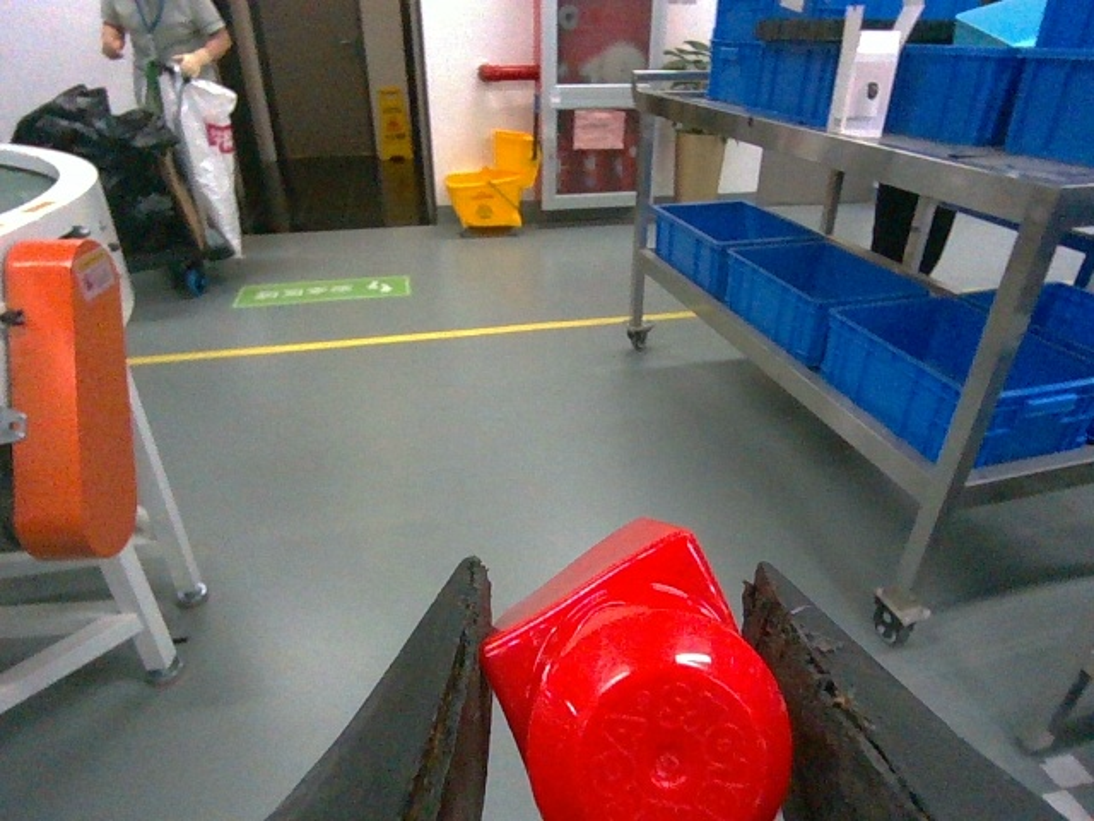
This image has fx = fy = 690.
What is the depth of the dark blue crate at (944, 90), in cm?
139.2
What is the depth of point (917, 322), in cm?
159.9
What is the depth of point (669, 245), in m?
2.241
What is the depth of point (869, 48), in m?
1.372
